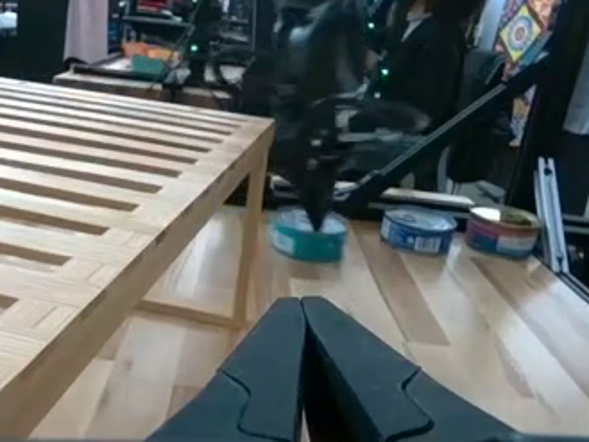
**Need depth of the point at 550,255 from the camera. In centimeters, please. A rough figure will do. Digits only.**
72

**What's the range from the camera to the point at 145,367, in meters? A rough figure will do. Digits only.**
0.40

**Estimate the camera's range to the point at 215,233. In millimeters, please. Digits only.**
664

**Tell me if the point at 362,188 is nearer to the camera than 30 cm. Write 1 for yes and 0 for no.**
0

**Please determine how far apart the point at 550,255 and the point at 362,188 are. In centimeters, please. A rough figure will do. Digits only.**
24

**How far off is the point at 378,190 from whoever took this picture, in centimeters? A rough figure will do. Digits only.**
79

